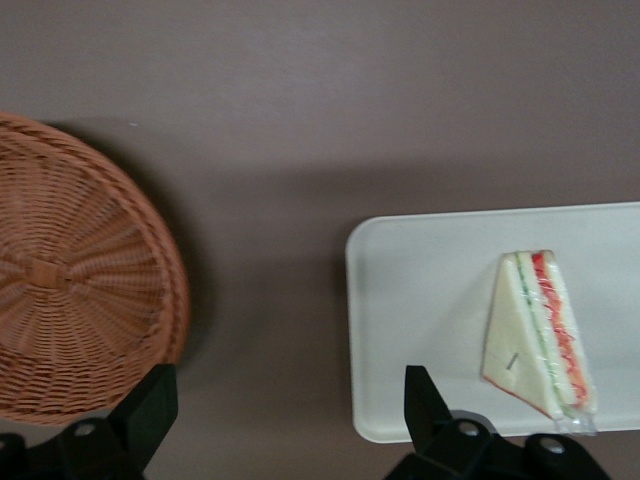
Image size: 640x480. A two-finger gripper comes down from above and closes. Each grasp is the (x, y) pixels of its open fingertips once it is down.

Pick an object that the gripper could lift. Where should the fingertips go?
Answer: [[508, 399], [603, 359]]

